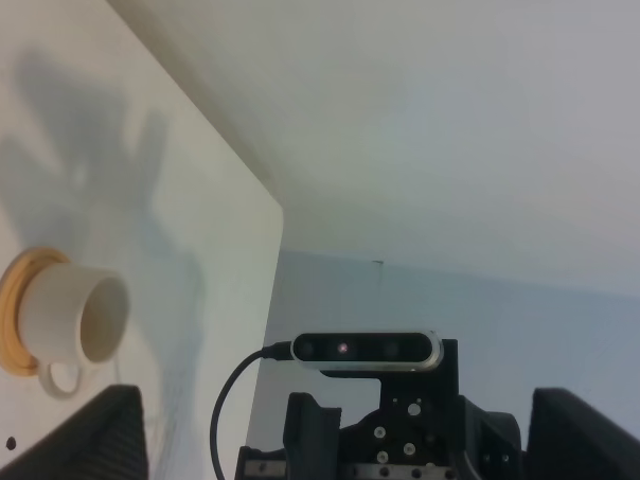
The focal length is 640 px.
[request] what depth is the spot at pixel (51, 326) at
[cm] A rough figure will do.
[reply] I'd say 29 cm.
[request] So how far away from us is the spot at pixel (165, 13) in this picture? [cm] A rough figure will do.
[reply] The spot at pixel (165, 13) sits about 40 cm away.
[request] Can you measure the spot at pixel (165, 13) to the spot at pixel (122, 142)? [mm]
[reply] About 106 mm.
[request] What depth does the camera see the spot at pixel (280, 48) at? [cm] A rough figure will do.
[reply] 43 cm or so.
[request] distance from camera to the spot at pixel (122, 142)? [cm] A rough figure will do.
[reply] The spot at pixel (122, 142) sits about 34 cm away.
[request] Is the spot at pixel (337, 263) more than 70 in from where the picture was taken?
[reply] No
